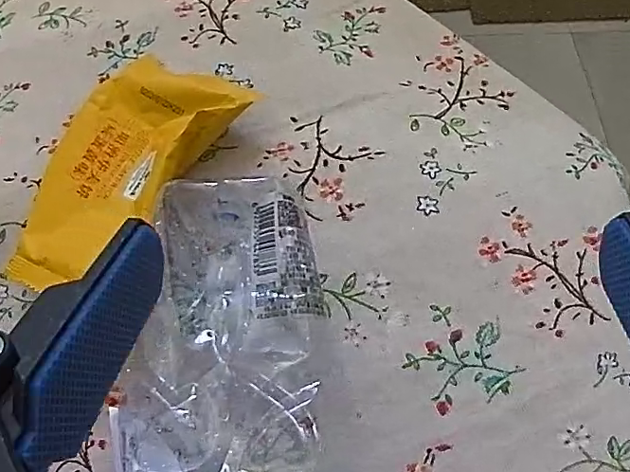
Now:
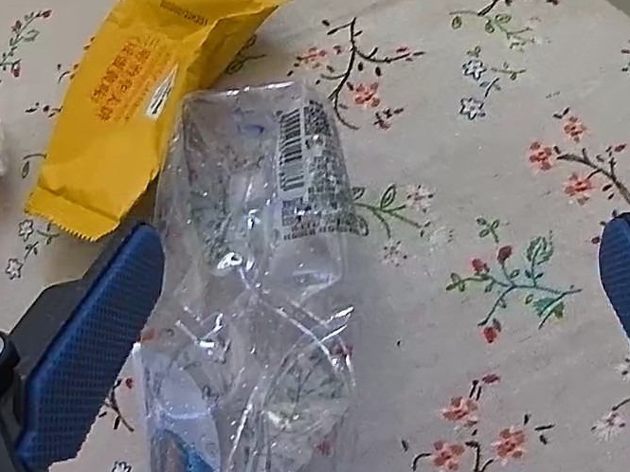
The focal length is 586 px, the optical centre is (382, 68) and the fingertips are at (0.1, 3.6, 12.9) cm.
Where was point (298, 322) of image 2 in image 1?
[268, 394]
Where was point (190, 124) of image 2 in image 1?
[171, 209]
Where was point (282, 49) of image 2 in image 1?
[253, 142]
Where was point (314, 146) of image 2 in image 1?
[286, 236]
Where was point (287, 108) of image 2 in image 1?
[262, 200]
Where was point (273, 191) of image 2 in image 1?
[247, 275]
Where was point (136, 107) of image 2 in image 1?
[115, 187]
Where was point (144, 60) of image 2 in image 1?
[122, 143]
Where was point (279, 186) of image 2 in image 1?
[252, 271]
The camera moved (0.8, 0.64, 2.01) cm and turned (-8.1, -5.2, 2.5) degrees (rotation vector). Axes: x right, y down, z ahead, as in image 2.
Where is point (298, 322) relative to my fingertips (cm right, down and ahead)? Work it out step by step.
Match in image 1: (268, 394)
Lens distortion: too large to triangulate
Depth ≈ 15.7 cm
Right of the camera ≈ -2.4 cm
Down from the camera ≈ 7.4 cm
From the fingertips = (right, down, depth) - fingertips = (-2.4, 7.4, 15.7) - (0.1, 3.6, 12.9) = (-2.5, 3.8, 2.8) cm
If I closed now, would that point be between the fingertips? no
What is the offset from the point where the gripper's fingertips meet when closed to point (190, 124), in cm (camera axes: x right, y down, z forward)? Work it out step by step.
Match in image 1: (171, 209)
Lens distortion: too large to triangulate
Depth ≈ 18.7 cm
Right of the camera ≈ -6.4 cm
Down from the camera ≈ 1.9 cm
From the fingertips = (right, down, depth) - fingertips = (-6.4, 1.9, 18.7) - (0.1, 3.6, 12.9) = (-6.5, -1.7, 5.8) cm
If I closed now, would that point be between the fingertips? no
